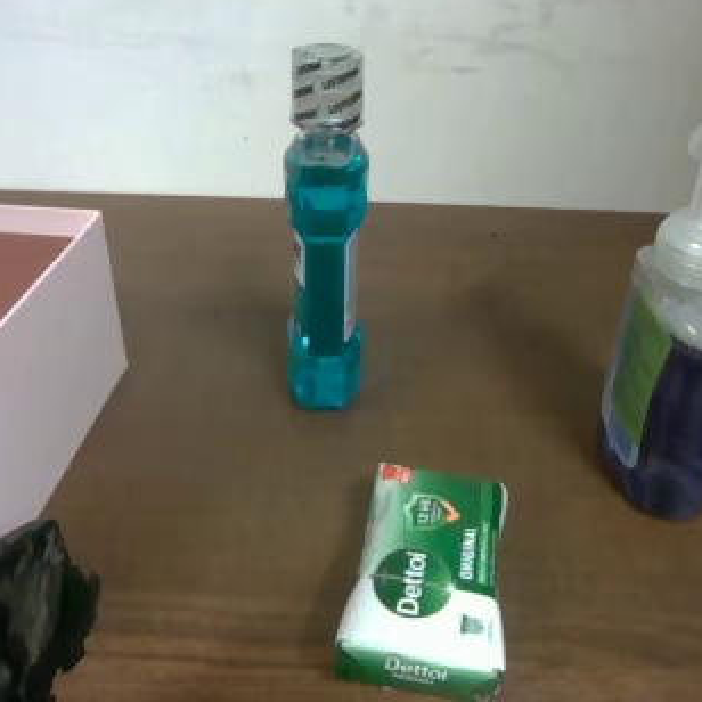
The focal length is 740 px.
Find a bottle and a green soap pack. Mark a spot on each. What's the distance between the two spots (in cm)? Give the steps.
Bottle: pixel (694, 322), depth ≈ 29.5 cm
Green soap pack: pixel (420, 634), depth ≈ 24.2 cm
Offset across the image ≈ 14.8 cm
Depth offset = 29.5 - 24.2 = 5.3 cm
Total distance = √(offset across the image² + depth offset²) = √(14.8² + 5.3²) = 15.7 cm
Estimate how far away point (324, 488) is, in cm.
33.8
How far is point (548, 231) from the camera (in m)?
0.601
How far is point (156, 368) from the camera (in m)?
0.409
